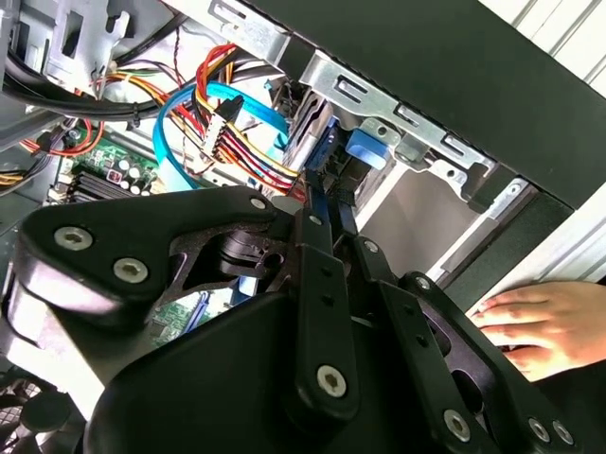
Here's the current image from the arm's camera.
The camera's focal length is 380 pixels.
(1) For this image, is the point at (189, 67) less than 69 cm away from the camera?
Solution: Yes
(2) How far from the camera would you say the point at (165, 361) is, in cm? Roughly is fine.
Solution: 6 cm
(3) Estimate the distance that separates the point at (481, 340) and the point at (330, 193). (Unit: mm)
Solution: 78 mm
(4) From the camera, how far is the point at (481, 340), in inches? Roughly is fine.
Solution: 4 in
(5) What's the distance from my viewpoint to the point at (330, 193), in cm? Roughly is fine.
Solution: 15 cm
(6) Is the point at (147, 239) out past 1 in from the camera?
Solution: Yes
